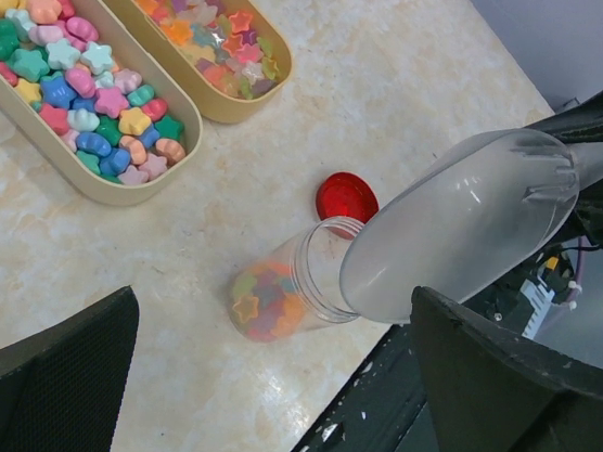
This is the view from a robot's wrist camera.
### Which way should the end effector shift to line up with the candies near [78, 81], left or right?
Looks like left.

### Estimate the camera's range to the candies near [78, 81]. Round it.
Approximately 33 centimeters.

